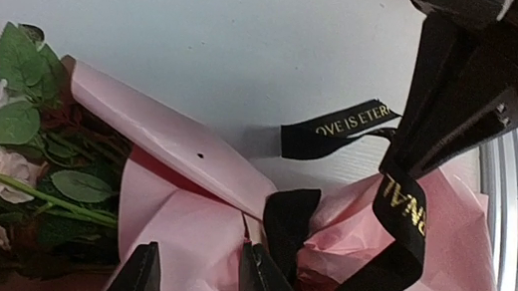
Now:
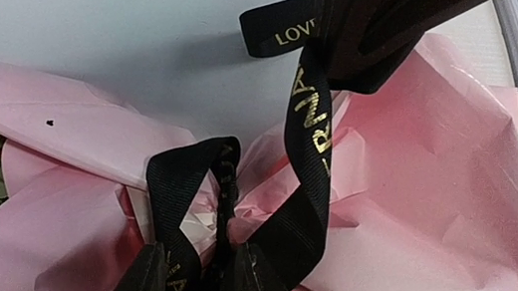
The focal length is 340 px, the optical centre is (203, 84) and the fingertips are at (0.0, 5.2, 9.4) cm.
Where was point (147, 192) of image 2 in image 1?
[262, 222]
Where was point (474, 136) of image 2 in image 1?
[459, 221]
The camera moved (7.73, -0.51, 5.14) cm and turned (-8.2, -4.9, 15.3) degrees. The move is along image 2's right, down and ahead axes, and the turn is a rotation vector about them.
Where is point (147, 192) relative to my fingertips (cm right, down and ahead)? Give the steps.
Match in image 1: (262, 222)
Lens distortion: large, but it has little effect on this depth
With the camera's turn undone = (262, 222) rotated by (8.2, 4.9, -15.3) degrees = (317, 148)
Disparity in x = 317 - 147 = 170 px
Pixels from centre = 317 - 203 = 114 px
Depth = (focal length * move right - pixels from centre * move ahead) / disparity = (340 * 7.73 - 114 * 5.14) / 170 = (2628.2 - 585.96) / 170 = 2042.24 / 170 = 12.0 cm
Right of the camera: about -2.1 cm
Down from the camera: about 4.0 cm
Offset = (right, down, depth) - fingertips = (-2.1, 4.0, 12.0) - (0.0, 5.2, 9.4) = (-2.1, -1.2, 2.6) cm
If I closed now, would that point be between the fingertips? no
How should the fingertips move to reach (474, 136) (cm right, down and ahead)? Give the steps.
Match in image 1: (459, 221)
Lens distortion: too large to triangulate
Estimated depth: about 11.2 cm
Right of the camera: about 11.6 cm
Down from the camera: about 2.2 cm
Offset = (right, down, depth) - fingertips = (11.6, 2.2, 11.2) - (0.0, 5.2, 9.4) = (11.6, -3.0, 1.8) cm
If I closed now, would that point be between the fingertips? no
